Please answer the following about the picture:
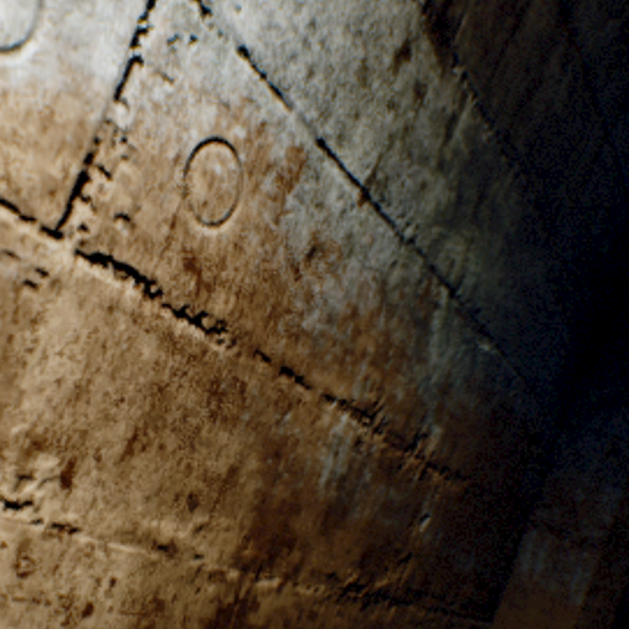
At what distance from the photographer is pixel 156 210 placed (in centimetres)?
95

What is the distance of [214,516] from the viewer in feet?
3.72

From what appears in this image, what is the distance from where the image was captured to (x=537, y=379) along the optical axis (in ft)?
7.31

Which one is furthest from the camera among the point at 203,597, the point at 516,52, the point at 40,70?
the point at 516,52

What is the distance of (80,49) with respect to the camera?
0.82 m

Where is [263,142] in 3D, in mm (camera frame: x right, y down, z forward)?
(-80, -235, 1100)

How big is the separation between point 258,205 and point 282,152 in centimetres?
9

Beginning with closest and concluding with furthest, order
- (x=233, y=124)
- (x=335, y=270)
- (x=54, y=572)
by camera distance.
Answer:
(x=54, y=572), (x=233, y=124), (x=335, y=270)

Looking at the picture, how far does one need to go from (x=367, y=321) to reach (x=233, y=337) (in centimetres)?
38

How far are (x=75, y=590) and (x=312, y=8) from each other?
878mm

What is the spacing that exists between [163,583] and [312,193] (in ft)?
2.11

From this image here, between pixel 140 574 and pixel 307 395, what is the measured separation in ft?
1.43

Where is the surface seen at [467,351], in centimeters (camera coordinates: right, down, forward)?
(34, 10, 181)

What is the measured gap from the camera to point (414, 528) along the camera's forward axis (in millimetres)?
1753

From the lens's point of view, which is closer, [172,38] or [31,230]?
[31,230]

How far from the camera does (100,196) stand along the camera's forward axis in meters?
0.87

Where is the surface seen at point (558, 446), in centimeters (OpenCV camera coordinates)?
(75, 44, 249)

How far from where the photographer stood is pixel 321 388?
1328mm

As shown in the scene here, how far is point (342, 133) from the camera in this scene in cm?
125

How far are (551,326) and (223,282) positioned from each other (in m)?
1.39

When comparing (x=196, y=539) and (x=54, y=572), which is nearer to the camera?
(x=54, y=572)

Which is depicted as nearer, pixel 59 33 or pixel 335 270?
pixel 59 33

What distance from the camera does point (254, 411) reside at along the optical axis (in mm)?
1178
